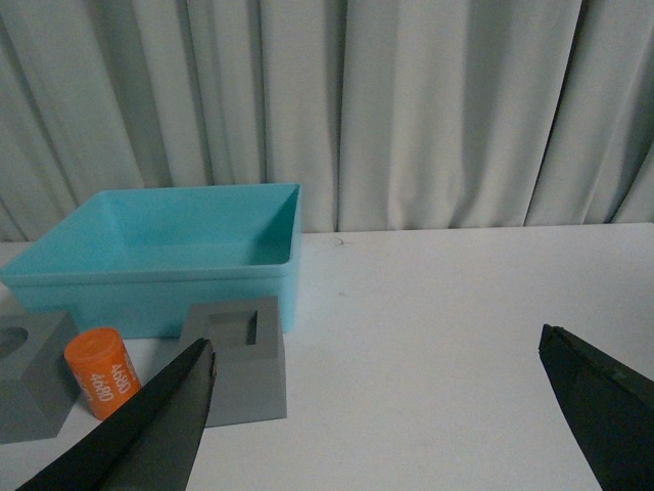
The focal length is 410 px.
[request] What forward advance puts the fingertips level with the round-hole block seen at (26,372) in cm? No need to be exact. Answer in a sentence.
[reply] The fingertips would draw even with the round-hole block seen at (26,372) after a forward move of 17 cm.
[request] Per the end effector's camera, does it need to go up or down to point at the slot block seen at (240,358)? Answer in a sentence.
[reply] In the camera picture, the vertical way to aim at the slot block seen at (240,358) is down.
[request] What is the projected distance from the fingertips to the slot block seen at (240,358) along the approach direction in cm? No need to be exact. Answer in a sentence.
[reply] The along-axis distance from the fingertips to the slot block seen at (240,358) works out to 18 cm.
[request] In the gripper frame, what is the left/right and up/down move toward the round-hole block seen at (26,372) in cm? No need to be exact. Answer in a sentence.
[reply] The sideways and vertical offset from the gripper's axis to the round-hole block seen at (26,372) is 26 cm left and 19 cm down.
[request] Relative to the TCP, is the slot block seen at (240,358) off to the right? (yes/no)
[reply] no
